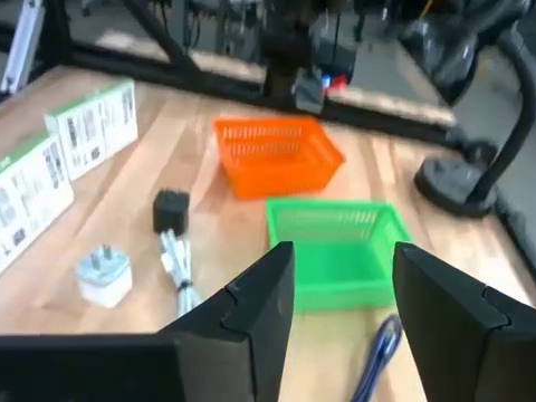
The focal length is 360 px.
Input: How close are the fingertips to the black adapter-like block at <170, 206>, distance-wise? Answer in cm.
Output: approx 30.6 cm
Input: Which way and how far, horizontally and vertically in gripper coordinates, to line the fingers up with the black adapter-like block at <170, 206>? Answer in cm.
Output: 16.1 cm left, 8.1 cm down
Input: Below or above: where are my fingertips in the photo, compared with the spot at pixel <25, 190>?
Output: below
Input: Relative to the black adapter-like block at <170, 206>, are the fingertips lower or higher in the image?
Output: lower
